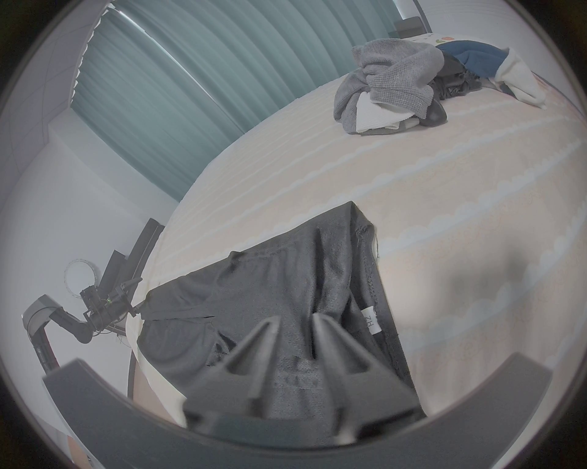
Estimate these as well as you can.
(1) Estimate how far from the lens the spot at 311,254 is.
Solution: 5.5 in
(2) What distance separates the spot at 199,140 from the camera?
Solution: 53.5 in
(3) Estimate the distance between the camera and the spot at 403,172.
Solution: 5.9 in
